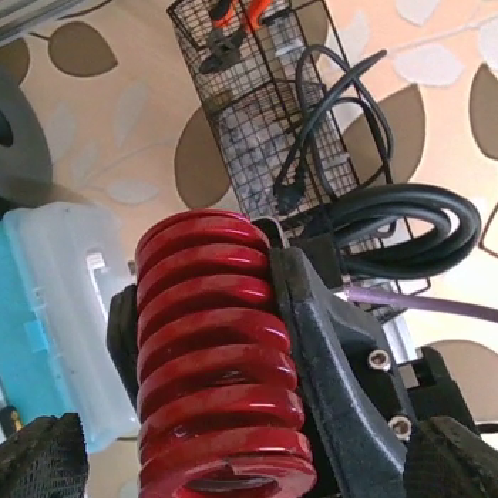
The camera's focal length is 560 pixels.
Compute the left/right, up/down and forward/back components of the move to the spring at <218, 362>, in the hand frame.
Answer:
It's 0.006 m left, 0.013 m up and 0.007 m forward.
